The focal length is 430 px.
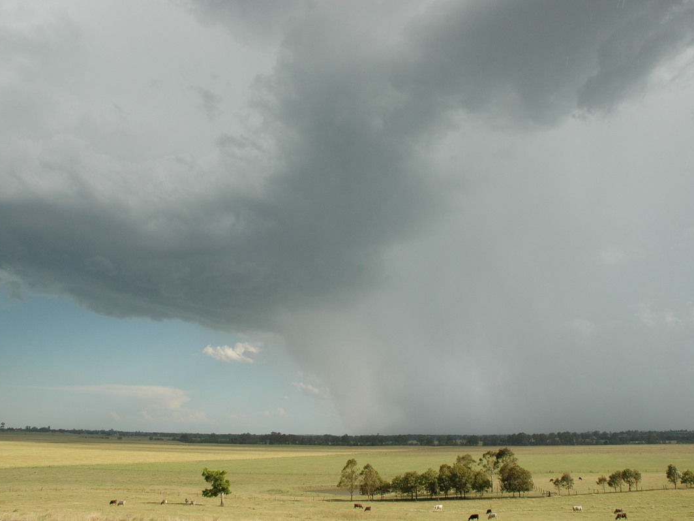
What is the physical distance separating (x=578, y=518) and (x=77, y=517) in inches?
2569

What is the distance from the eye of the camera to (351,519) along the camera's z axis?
196 ft

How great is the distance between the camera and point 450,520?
200 ft

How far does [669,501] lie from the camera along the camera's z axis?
7916 centimetres

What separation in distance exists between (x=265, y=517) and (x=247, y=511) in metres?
8.63

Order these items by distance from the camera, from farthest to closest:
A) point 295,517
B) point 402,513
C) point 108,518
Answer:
point 402,513 > point 295,517 > point 108,518

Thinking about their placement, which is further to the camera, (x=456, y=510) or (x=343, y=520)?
(x=456, y=510)

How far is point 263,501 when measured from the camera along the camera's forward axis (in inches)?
3117

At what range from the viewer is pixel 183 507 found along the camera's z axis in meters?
67.9

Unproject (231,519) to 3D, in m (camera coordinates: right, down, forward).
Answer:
(-14.43, 32.58, 53.81)

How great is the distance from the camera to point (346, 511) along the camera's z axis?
70371 mm

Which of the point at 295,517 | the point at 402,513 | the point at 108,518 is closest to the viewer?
the point at 108,518

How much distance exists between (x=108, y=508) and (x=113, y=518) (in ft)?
45.1

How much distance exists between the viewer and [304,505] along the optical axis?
7674cm

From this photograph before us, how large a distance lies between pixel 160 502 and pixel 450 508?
5102cm

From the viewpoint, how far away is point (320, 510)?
2795 inches

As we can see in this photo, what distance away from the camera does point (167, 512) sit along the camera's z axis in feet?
196

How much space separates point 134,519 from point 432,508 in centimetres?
5173

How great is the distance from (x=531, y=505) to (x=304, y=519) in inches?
1853

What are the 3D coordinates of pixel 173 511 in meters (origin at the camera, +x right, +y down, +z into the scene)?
(-24.82, 36.18, 61.47)

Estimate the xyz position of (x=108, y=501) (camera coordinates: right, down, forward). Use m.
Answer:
(-38.85, 39.46, 69.76)

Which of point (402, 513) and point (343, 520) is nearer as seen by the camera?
point (343, 520)
